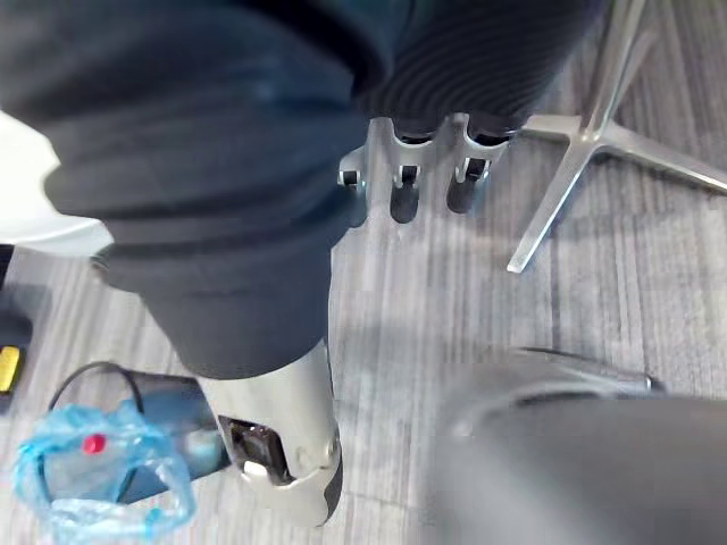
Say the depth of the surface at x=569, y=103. around 0.616 meters
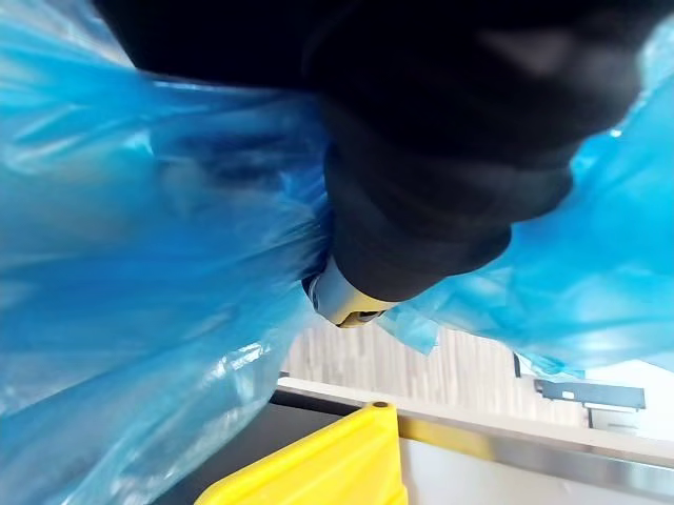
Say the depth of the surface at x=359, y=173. around 0.070 meters
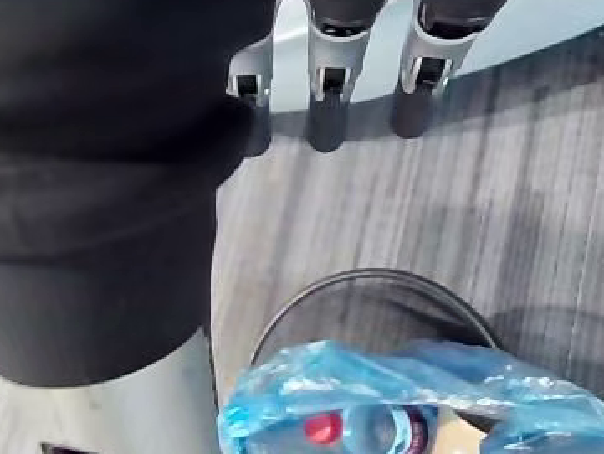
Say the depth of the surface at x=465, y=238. around 0.609 meters
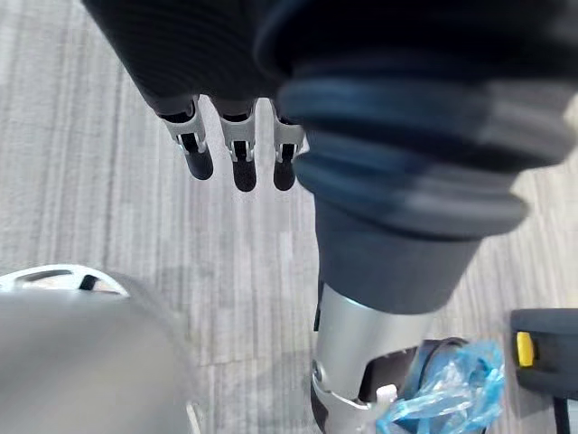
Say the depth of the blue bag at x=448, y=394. around 0.471 meters
